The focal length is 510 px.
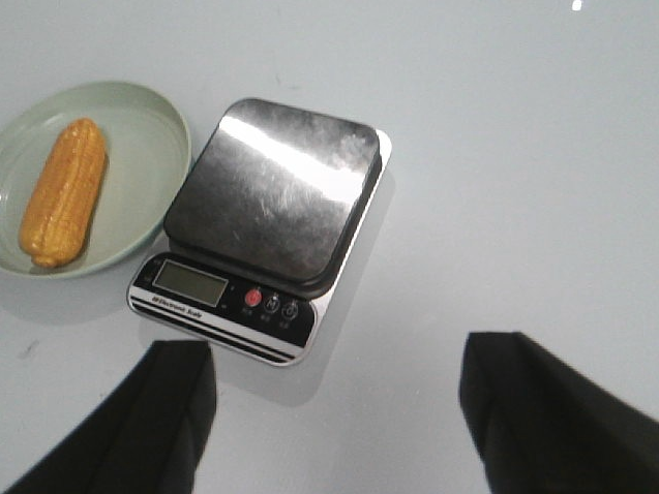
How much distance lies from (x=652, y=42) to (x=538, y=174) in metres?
0.182

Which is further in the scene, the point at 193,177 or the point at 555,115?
the point at 555,115

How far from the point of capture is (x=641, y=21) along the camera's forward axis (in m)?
0.474

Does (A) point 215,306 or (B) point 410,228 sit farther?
(B) point 410,228

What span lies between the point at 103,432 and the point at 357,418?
0.284 m

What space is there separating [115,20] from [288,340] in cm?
43.1

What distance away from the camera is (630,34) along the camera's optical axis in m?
0.468

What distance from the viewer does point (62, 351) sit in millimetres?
391

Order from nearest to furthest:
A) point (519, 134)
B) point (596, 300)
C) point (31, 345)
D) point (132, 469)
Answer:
point (132, 469) → point (596, 300) → point (31, 345) → point (519, 134)

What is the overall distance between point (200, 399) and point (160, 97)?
41.4 cm

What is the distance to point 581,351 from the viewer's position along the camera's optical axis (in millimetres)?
349

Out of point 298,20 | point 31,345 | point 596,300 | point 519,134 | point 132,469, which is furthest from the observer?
point 298,20

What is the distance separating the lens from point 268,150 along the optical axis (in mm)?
403

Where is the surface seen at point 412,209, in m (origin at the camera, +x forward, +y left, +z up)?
(0.411, -0.067, 0.031)

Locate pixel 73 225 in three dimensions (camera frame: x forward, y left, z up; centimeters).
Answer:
(40.2, 20.1, 1.7)

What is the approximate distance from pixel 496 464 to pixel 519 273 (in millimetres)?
308

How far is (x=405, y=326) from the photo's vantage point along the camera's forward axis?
1.212ft

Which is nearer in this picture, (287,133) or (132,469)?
(132,469)

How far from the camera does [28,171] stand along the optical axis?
465 mm

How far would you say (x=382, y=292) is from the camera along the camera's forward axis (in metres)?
0.382

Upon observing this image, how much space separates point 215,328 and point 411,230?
6.55 inches

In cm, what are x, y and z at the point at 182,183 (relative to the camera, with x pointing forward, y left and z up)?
(40.7, 11.8, 5.1)

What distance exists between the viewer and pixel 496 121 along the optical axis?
442 millimetres
